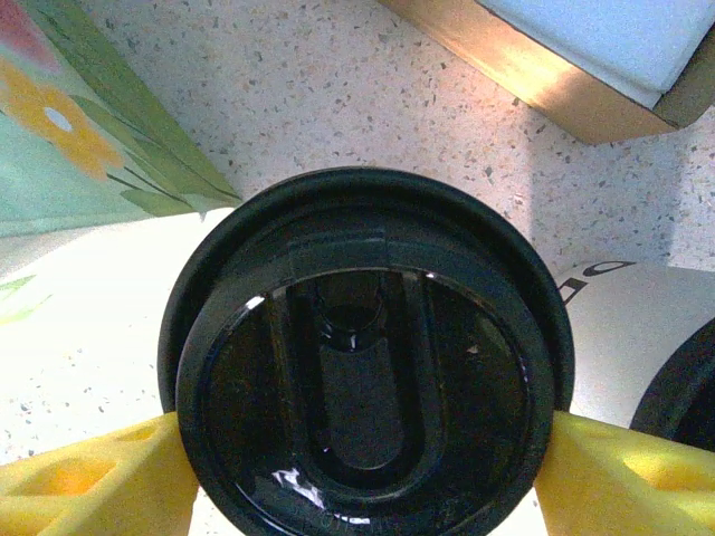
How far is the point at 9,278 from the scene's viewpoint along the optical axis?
76 mm

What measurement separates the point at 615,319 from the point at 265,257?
4.50 inches

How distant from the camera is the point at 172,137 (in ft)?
0.557

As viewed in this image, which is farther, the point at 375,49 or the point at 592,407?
the point at 375,49

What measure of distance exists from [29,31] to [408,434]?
0.455 feet

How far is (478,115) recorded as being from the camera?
0.616 feet

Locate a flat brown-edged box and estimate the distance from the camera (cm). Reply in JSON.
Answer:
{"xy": [547, 67], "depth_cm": 14.1}

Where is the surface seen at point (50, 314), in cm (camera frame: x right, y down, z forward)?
(-8.5, 1.2, 12.0)

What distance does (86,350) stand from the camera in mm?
210

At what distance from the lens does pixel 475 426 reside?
83mm

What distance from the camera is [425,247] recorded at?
7.4cm

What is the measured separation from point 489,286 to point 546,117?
144 mm

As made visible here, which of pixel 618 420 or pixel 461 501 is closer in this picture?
pixel 461 501

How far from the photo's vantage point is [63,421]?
21.7cm

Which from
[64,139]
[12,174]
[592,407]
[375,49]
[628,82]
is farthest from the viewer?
[375,49]

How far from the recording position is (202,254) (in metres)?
0.090

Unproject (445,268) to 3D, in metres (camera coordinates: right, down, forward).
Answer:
(0.015, -0.001, 0.074)

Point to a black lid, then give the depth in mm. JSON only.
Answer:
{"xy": [362, 347], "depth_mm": 81}

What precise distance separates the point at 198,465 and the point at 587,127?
177 millimetres
